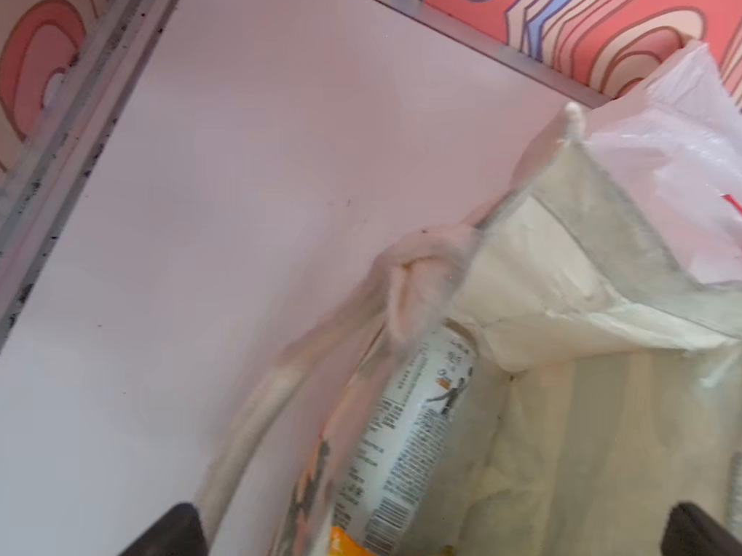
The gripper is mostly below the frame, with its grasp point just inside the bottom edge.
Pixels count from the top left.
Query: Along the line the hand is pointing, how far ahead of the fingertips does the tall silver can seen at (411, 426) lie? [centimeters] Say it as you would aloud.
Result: Eighteen centimetres.
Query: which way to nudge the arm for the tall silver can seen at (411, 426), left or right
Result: Left.
